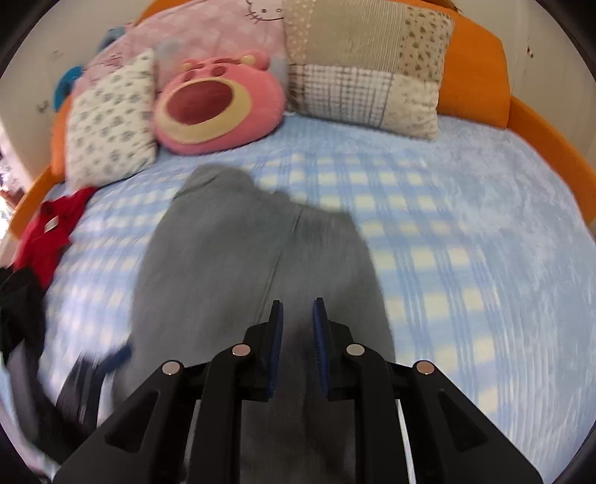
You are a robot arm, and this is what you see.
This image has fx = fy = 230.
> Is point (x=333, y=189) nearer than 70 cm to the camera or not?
yes
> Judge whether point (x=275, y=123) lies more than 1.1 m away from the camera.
no
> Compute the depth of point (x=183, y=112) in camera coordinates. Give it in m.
0.395 m
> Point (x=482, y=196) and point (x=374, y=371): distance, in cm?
41.7 cm
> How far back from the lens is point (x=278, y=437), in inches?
4.4 in
